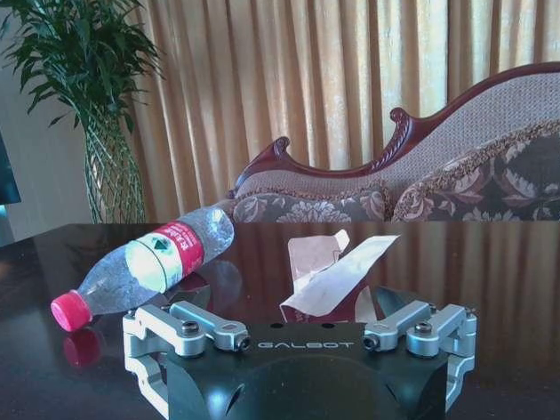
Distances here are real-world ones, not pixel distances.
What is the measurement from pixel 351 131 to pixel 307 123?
0.286m

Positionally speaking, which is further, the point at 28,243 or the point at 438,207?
the point at 438,207

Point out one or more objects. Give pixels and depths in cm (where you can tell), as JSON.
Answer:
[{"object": "dark glossy tabletop", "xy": [494, 263], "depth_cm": 34.6}, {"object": "bottle", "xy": [144, 267], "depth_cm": 34.3}, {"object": "paper scrap", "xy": [339, 272]}]

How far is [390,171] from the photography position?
159.0 centimetres

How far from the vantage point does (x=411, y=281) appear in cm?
32.9

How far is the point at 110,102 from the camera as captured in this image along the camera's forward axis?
187.0 centimetres

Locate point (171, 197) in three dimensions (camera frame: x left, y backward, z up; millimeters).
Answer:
(840, -2687, 93)

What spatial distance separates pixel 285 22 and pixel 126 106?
1075 mm

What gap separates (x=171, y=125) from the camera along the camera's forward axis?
8.278ft

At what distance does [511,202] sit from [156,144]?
2276 mm

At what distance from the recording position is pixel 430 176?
1356 mm

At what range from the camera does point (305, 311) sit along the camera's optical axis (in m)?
0.297

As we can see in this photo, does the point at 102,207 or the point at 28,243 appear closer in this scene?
the point at 28,243

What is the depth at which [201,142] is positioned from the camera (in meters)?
2.496

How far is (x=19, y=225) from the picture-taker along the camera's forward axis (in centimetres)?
226.8

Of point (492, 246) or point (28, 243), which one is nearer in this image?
point (492, 246)

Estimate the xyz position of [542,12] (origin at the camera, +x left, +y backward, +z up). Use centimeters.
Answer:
(-130.5, -173.9, 98.4)

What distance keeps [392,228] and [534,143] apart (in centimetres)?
103.2
